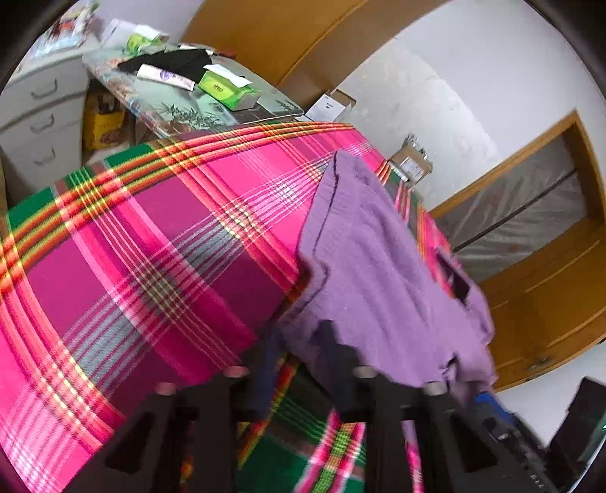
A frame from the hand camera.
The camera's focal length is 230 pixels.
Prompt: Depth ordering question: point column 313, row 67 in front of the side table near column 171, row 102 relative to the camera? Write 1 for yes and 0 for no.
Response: 0

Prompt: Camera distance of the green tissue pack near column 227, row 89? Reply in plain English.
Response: The depth is 388 millimeters.

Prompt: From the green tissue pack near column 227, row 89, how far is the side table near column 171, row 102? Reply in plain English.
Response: Straight line: 133 millimeters.

